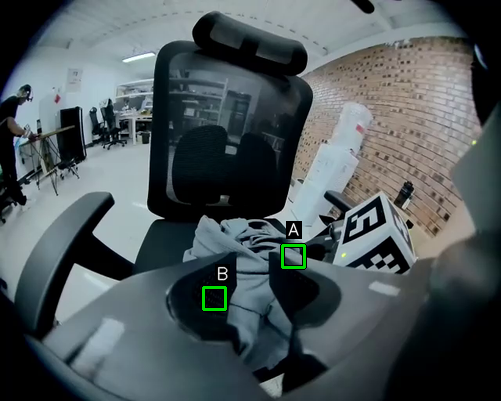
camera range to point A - 74 mm
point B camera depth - 61 mm
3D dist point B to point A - 60 mm
